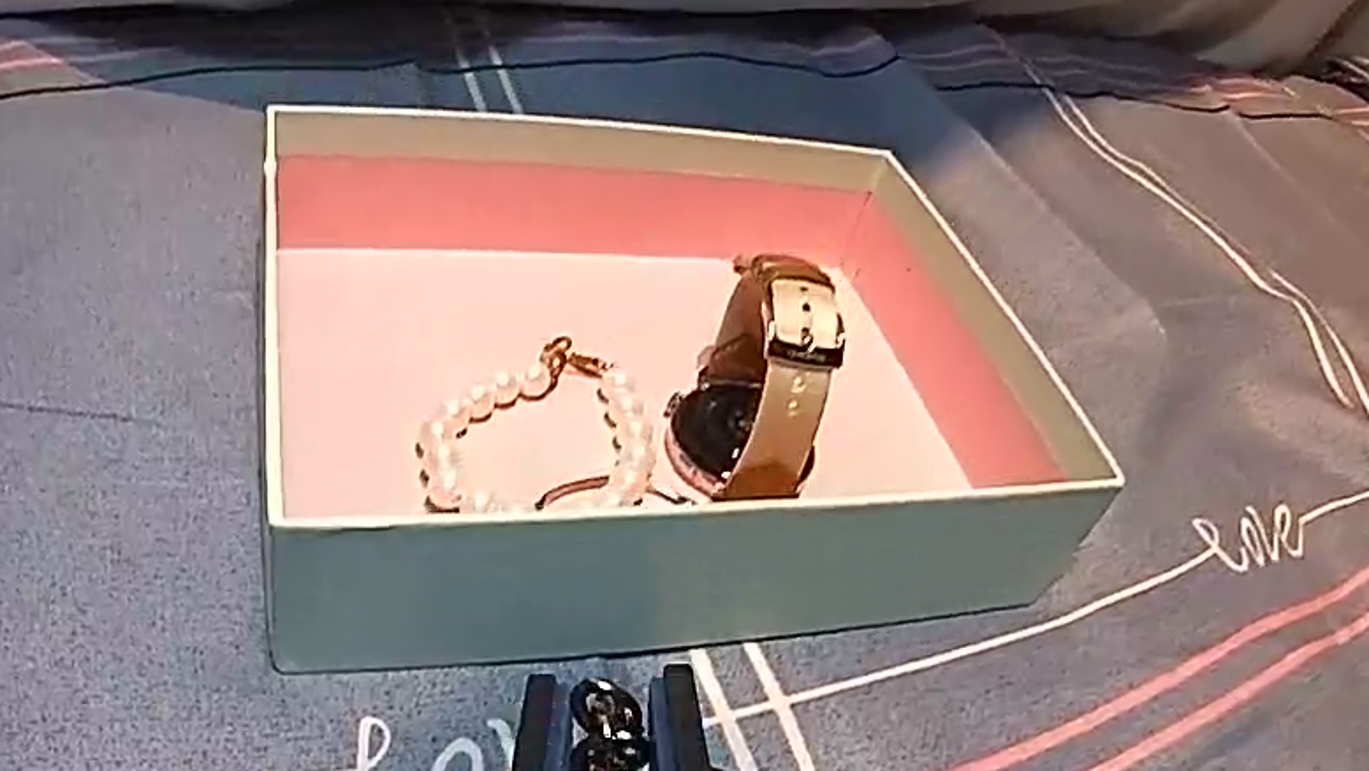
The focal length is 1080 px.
How should the tan-strapped watch near column 775, row 388 be displaced, using the camera's left/right, up/down and forward/back directions, so that it sits where the shallow pink-lined box near column 423, row 245 is?
Left 9.5 cm, up 4.6 cm, forward 7.1 cm
Would you say the shallow pink-lined box near column 423, row 245 is narrower than 30 cm?
Yes
